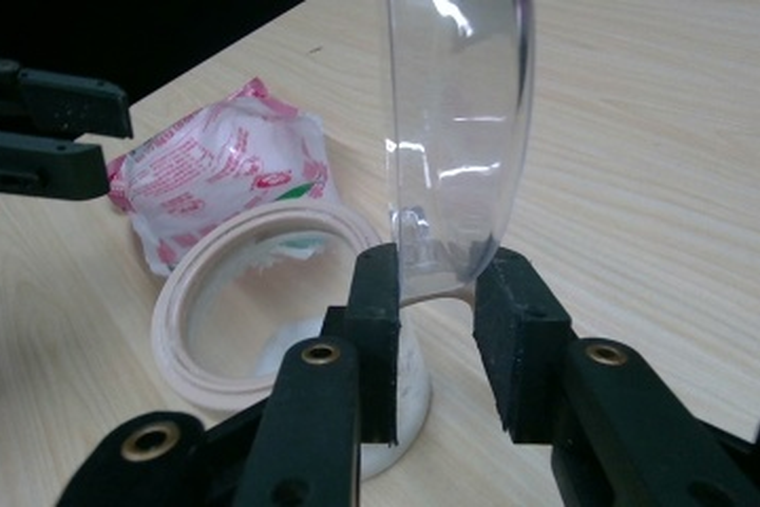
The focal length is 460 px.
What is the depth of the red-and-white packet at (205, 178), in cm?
27.9
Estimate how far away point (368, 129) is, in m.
0.346
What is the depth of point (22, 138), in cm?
16.0
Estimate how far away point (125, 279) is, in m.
0.300
